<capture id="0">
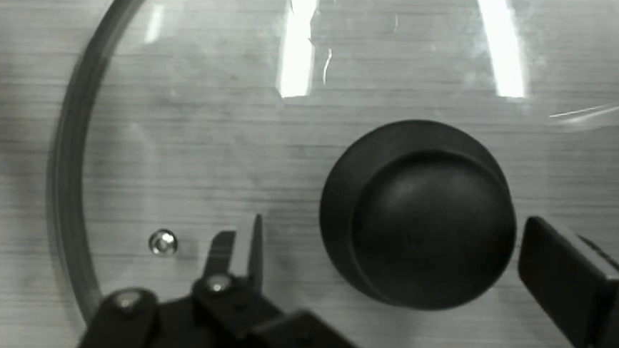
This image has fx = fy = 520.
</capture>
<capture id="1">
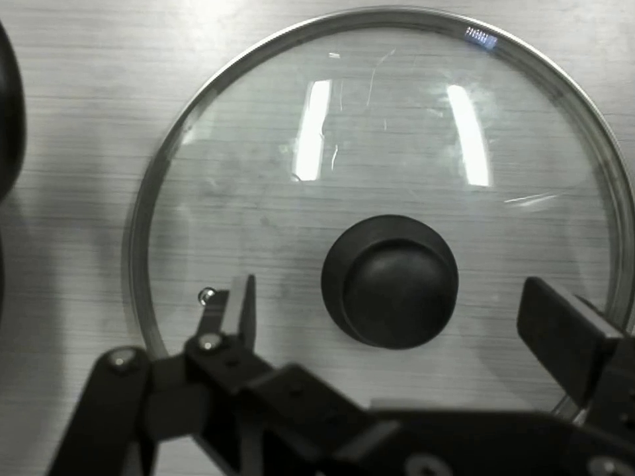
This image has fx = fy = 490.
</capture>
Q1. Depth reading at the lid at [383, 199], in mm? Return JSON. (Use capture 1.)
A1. {"estimate_mm": 250}

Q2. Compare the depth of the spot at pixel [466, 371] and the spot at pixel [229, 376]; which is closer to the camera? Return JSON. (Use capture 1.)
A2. {"estimate": "spot at pixel [229, 376]"}

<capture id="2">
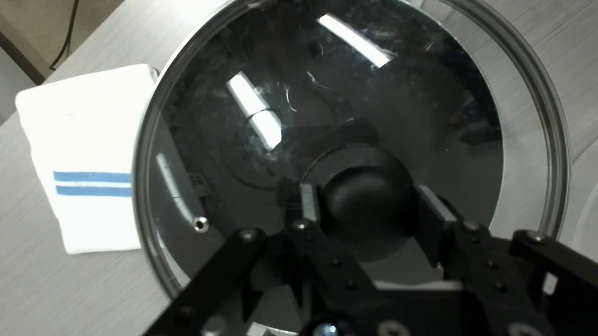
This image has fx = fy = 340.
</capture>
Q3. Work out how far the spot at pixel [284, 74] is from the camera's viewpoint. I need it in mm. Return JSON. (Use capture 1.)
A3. {"estimate_mm": 241}

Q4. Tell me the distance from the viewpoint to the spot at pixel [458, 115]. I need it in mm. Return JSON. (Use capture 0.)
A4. {"estimate_mm": 201}

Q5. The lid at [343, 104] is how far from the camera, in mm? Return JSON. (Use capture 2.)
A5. {"estimate_mm": 207}

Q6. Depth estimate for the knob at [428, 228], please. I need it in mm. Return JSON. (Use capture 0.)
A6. {"estimate_mm": 152}

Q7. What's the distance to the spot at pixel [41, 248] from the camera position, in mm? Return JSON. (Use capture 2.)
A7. {"estimate_mm": 382}

